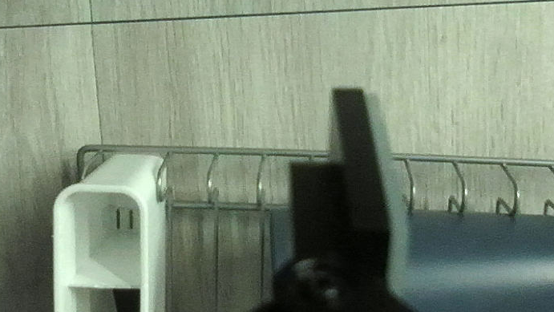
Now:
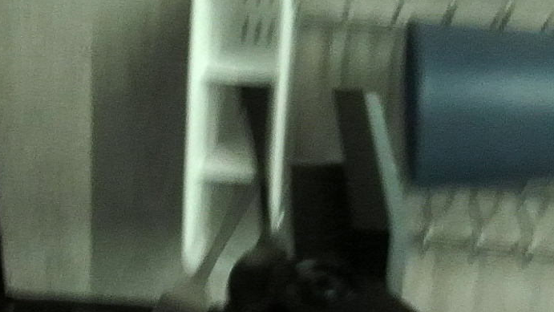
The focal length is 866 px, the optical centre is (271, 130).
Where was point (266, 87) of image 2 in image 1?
[134, 288]
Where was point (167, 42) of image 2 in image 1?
[43, 236]
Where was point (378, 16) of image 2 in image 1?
[245, 198]
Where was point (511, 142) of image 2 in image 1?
out of view
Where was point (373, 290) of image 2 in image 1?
on the gripper
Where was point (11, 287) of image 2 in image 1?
out of view
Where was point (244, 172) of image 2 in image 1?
out of view
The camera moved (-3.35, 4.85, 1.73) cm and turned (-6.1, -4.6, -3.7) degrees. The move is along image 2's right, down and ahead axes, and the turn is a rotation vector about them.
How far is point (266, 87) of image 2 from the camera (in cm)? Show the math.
Same point in image 1: (134, 288)
Lens distortion: small
Without the rotation = (134, 288) rotated by (6.1, 4.6, 3.7) degrees = (199, 186)
Shift in y = 186 - 87 = 99 px
Pixels from centre = 186 - 130 = 56 px
Depth = (focal length * move down - pixels from centre * move ahead) / shift = (866 * 4.85 - 56 * 1.73) / 99 = (4200.1 - 96.88) / 99 = 4103.22 / 99 = 41.4 cm
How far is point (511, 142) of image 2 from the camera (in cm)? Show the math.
Same point in image 1: out of view, so can't triangulate
Estimated depth: about 40.4 cm
